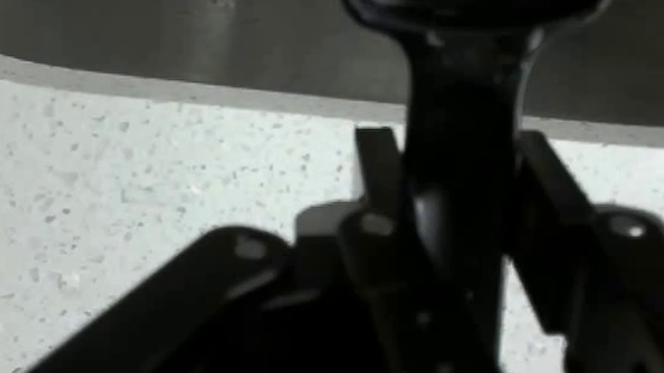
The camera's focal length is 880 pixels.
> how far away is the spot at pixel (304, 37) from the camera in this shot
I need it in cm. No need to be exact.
The spot at pixel (304, 37) has a depth from the camera of 33 centimetres.
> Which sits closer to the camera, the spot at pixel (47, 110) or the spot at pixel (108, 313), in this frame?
Of the spot at pixel (47, 110) and the spot at pixel (108, 313), nearest the camera position is the spot at pixel (108, 313).
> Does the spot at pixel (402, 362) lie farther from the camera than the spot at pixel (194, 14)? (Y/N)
N.
